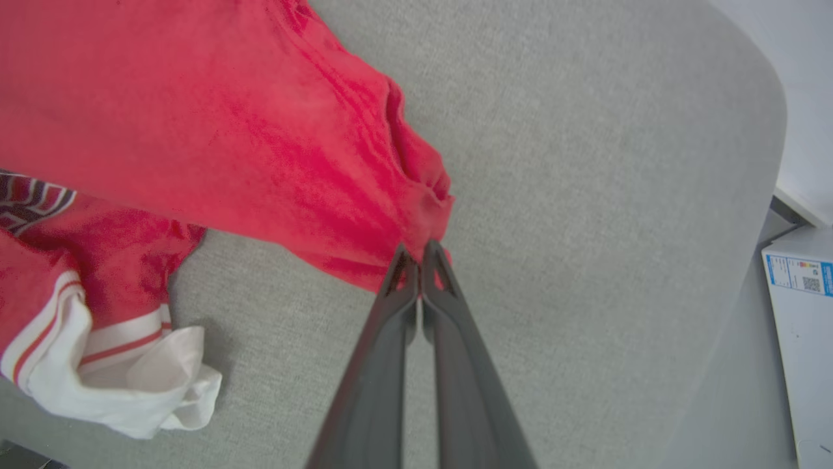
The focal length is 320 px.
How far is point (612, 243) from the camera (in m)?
0.212
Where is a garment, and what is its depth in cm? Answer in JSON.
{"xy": [114, 372], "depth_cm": 15.5}
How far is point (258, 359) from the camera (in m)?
0.183
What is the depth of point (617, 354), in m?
0.217
